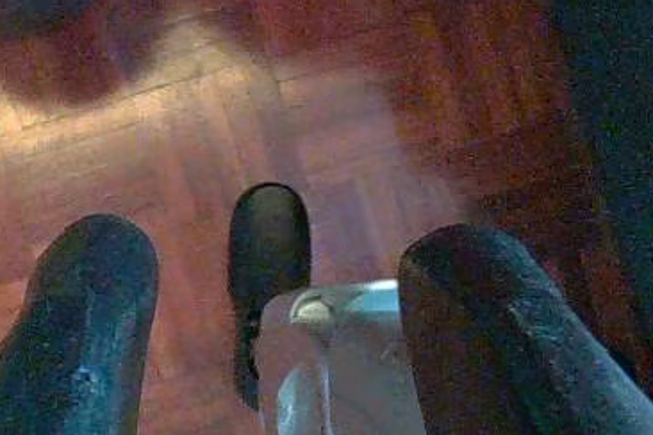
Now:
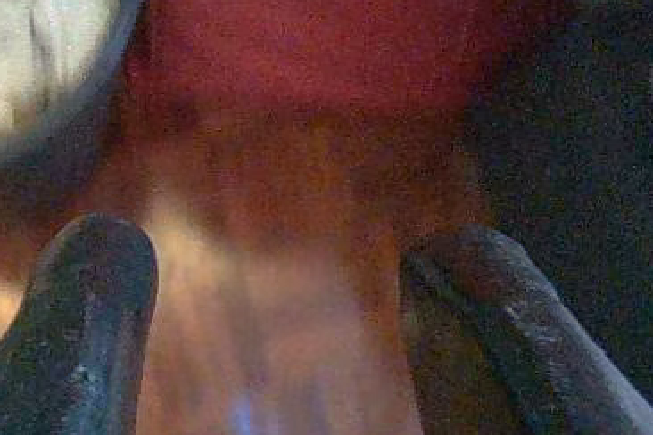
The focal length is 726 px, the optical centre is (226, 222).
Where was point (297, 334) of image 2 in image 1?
[333, 138]
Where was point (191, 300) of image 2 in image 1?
[222, 106]
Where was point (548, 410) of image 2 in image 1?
on the gripper
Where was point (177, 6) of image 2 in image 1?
out of view
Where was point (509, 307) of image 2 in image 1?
on the gripper
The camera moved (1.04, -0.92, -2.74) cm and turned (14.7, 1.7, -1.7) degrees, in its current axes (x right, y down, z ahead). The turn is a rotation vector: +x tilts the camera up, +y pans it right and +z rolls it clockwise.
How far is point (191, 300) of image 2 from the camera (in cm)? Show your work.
In image 1: (222, 106)
Lens distortion: small
With the camera's turn undone = (222, 106) rotated by (-14.7, -1.7, 1.7) degrees = (201, 293)
Shift in x = 201 - 191 = 10 px
Pixels from centre = 201 - 226 = -25 px
Depth = (focal length × move right - pixels from centre × move ahead) / shift = (726 × 1.04 - (-25) × (-2.74)) / 10 = (755.04 - 68.5) / 10 = 686.54 / 10 = 68.7 cm
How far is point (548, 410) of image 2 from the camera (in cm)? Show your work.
In image 1: it moves with the camera, so can't triangulate
Depth by eye ≈ 6.4 cm
